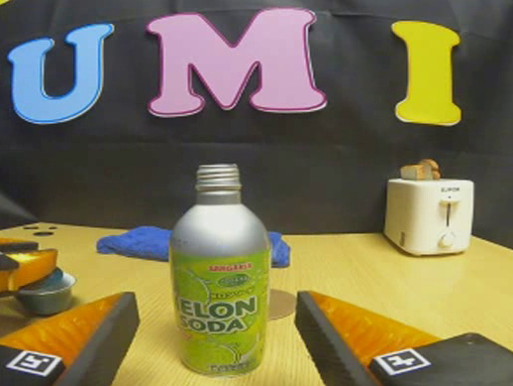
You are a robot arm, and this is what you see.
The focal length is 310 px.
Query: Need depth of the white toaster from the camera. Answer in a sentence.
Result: The depth of the white toaster is 18.9 inches.
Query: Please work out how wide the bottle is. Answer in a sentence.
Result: The estimated width of the bottle is 2.5 inches.
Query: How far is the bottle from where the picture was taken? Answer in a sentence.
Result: By my estimate, the bottle is 7.4 inches from the camera.
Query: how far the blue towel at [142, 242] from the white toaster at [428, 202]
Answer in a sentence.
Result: distance from the blue towel at [142, 242] to the white toaster at [428, 202] is roughly 21.4 inches
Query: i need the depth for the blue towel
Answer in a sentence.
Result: The camera sees the blue towel at a depth of 22.9 inches.
